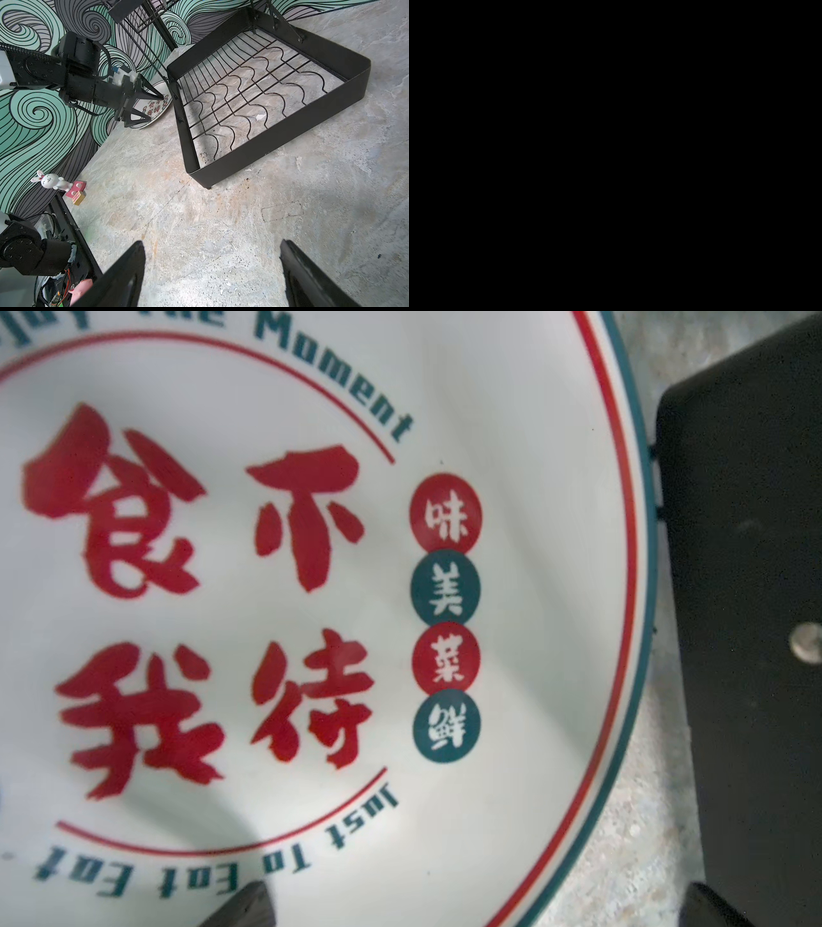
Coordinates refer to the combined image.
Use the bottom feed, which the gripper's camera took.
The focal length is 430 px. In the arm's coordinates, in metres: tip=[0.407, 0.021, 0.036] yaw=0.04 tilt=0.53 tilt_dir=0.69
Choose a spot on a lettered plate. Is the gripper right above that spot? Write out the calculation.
Lettered plate: pixel (268, 595)
Going straight down, the gripper lands at: (441, 856)
Gap right in the picture ~ -0.037 m
Gap up in the picture ~ 0.063 m
Picture right, in the arm's axes = (cos(yaw), sin(yaw)) = (cos(0.04), sin(0.04)) = (0.999, 0.040)
Picture up, in the arm's axes = (-sin(yaw), cos(yaw)) = (-0.040, 0.999)
Move = gap right * picture right + gap up * picture up = -0.037 * (0.999, 0.040) + 0.063 * (-0.040, 0.999) = (-0.039, 0.061) m
Target = tip + move = (0.407, 0.021) + (-0.039, 0.061) = (0.368, 0.082) m
Distance to move = sqrt((-0.039)**2 + 0.061**2) = 0.072 m
Lined up (within 0.02 m)? 0.072 >= 0.02, so no
